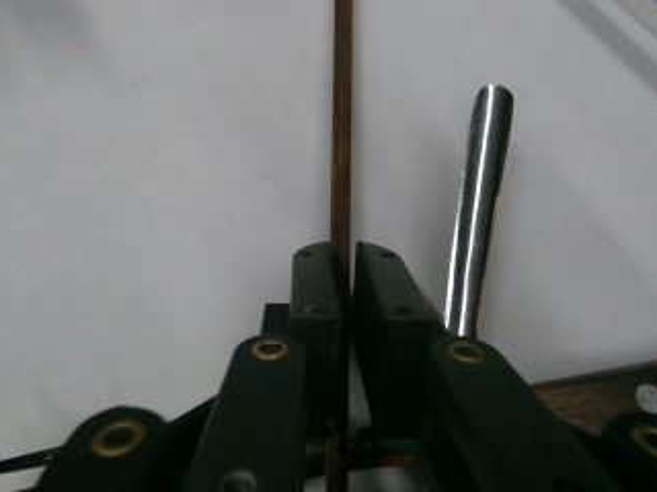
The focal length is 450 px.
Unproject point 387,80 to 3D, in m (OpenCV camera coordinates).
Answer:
(0.018, -0.051, 0.139)

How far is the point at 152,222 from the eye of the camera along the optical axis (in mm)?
118

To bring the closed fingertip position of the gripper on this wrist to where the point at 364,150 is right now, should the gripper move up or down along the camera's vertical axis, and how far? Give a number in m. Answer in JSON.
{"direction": "up", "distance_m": 0.034}

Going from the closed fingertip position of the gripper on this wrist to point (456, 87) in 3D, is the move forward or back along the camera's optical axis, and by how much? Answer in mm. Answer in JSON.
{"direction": "forward", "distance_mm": 26}

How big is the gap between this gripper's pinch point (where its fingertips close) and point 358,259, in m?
0.019

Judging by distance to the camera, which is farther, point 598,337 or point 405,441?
point 598,337

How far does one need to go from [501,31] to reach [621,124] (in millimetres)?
46

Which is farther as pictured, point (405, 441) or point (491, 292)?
point (491, 292)

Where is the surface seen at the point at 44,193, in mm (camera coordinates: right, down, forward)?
(-81, -15, 121)

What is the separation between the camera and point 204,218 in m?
0.119

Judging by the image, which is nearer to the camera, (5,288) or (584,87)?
(5,288)

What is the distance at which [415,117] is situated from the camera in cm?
13.4

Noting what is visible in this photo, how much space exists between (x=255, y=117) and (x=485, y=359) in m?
0.097

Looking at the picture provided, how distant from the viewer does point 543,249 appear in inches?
4.69

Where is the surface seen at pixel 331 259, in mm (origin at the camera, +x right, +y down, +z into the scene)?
(0, 3, 92)

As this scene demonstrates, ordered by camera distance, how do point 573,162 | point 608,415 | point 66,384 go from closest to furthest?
point 608,415
point 66,384
point 573,162

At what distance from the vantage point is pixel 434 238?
11.9 cm

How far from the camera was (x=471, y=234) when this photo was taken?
118mm

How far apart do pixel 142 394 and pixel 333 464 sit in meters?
0.050

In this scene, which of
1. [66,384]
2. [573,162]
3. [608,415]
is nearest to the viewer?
[608,415]

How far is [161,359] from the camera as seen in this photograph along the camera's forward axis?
10.5 centimetres

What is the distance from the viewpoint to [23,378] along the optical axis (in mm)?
102

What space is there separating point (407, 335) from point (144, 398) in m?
0.066

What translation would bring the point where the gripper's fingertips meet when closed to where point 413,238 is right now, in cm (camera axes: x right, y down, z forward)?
(2.1, -0.8, 0.6)

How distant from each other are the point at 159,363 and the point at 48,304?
0.034 m

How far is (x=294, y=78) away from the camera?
0.454ft
